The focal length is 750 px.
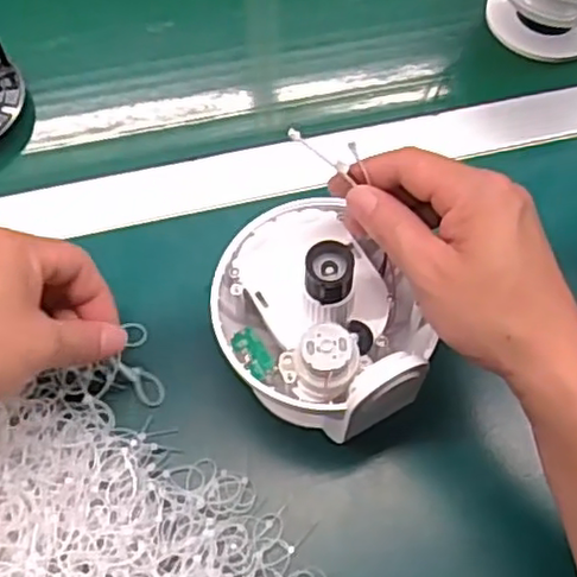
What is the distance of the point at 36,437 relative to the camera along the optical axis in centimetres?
40.7

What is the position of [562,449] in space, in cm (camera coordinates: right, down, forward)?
(11.9, 7.0, 32.5)

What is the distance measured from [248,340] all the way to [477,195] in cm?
14.4

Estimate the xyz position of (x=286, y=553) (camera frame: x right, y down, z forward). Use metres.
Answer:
(-0.001, 0.139, 0.400)

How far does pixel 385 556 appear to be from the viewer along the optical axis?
1.328ft

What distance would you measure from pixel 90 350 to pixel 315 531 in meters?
0.153

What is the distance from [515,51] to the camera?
0.576 meters

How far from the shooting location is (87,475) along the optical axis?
0.401m

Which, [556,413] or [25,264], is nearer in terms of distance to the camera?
[556,413]

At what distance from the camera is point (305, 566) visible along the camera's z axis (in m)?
0.398

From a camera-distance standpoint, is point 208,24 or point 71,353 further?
point 208,24

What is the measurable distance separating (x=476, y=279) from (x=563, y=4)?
0.279 metres

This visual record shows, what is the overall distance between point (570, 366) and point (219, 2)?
0.651 m

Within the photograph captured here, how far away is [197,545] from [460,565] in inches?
5.57

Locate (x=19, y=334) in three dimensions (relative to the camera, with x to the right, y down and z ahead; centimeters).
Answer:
(-11.8, 2.0, 34.0)

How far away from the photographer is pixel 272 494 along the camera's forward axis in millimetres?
416

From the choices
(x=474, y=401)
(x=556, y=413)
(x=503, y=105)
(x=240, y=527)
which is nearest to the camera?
(x=556, y=413)

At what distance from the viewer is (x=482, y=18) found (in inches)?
23.29

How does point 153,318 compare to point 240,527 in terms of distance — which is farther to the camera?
point 153,318

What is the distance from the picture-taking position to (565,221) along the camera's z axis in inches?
19.39

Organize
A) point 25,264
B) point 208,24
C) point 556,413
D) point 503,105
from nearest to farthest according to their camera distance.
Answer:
point 556,413, point 25,264, point 503,105, point 208,24

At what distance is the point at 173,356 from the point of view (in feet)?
1.494

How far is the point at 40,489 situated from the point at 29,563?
36 millimetres
